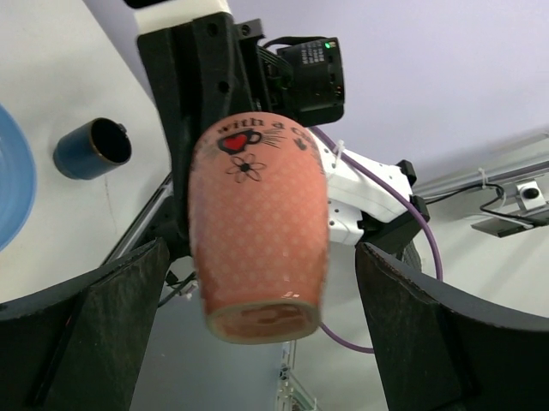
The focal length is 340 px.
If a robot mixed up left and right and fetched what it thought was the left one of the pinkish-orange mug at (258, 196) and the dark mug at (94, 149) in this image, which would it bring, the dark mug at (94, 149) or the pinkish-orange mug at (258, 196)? the pinkish-orange mug
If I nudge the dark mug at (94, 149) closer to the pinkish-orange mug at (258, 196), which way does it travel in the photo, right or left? right
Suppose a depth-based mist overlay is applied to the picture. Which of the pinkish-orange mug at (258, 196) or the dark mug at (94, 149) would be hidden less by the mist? the pinkish-orange mug
